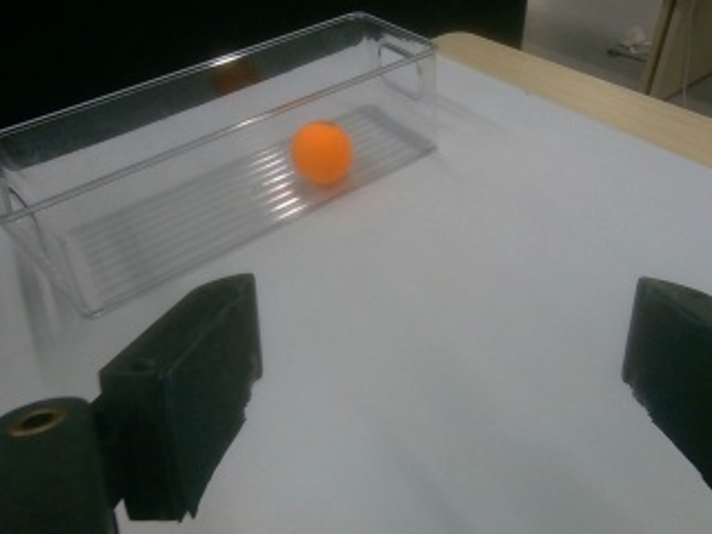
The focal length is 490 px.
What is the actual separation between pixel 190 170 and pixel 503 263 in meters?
0.176

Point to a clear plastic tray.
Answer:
(32,172)

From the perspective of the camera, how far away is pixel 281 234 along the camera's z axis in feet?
1.006

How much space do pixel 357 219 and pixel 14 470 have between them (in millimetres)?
260

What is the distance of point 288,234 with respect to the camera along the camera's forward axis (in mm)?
306

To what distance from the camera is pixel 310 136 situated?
11.25 inches

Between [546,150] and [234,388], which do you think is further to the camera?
[546,150]

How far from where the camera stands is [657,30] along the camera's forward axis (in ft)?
4.576

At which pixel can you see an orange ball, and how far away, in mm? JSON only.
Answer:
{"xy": [323, 152], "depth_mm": 297}

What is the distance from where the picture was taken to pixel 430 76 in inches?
12.03

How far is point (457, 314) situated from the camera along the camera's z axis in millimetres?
243

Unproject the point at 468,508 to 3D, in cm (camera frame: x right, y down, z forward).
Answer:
(4.2, 9.1, 17.9)

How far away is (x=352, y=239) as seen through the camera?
295 mm

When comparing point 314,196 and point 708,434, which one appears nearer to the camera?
point 708,434

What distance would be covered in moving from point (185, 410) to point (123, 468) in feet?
0.036

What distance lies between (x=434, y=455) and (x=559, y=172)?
209mm

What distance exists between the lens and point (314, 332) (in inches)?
9.81

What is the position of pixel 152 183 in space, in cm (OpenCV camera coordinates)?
(-10.4, -4.3, 25.6)
